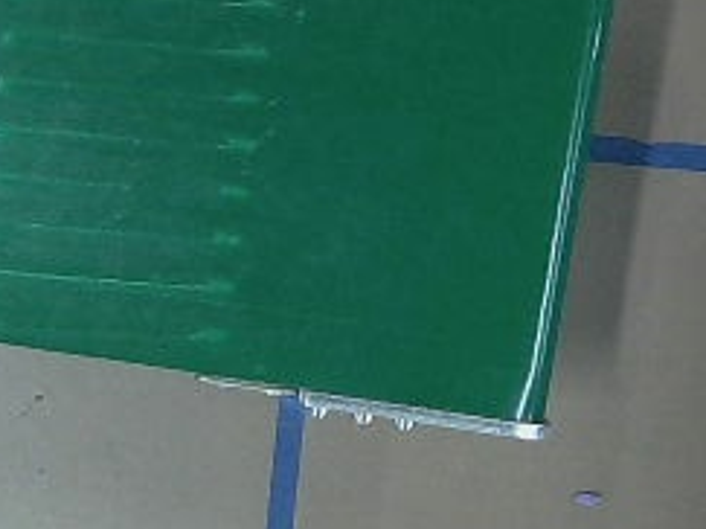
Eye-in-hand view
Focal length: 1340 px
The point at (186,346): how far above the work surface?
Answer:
It's 2.8 in up.
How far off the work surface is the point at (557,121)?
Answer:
It's 2.6 in up.
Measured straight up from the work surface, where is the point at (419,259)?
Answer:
Its height is 2.7 in.
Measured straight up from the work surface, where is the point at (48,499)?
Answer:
Its height is 0.0 in.
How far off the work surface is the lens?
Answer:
The camera is at 19.4 in.
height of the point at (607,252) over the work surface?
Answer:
Its height is 0.0 in.
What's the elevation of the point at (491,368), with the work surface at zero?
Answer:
Its height is 2.8 in.
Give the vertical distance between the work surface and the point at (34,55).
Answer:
Its height is 2.6 in.
